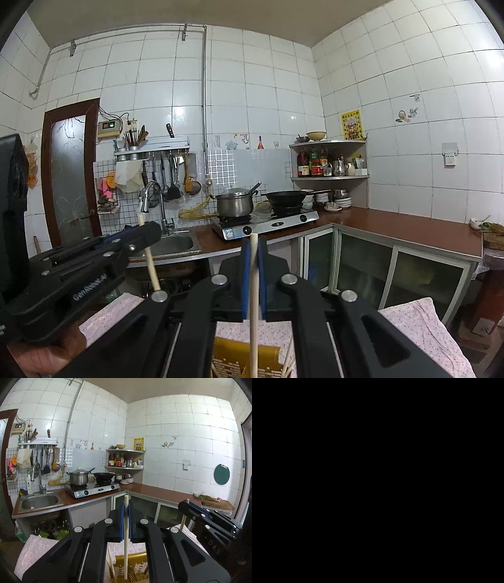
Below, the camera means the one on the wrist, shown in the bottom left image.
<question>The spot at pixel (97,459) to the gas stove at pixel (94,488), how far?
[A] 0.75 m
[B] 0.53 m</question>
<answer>[A]</answer>
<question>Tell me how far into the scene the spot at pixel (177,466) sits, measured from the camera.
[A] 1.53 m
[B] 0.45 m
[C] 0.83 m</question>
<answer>[A]</answer>
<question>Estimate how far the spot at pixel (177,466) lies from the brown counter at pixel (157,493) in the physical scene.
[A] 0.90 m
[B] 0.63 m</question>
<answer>[B]</answer>
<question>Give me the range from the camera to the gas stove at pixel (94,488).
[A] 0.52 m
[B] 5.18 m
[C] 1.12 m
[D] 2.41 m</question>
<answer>[C]</answer>
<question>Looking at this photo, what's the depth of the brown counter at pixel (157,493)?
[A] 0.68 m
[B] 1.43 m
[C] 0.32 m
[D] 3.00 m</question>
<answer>[B]</answer>
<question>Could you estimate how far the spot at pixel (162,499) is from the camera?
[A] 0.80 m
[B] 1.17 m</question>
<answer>[B]</answer>
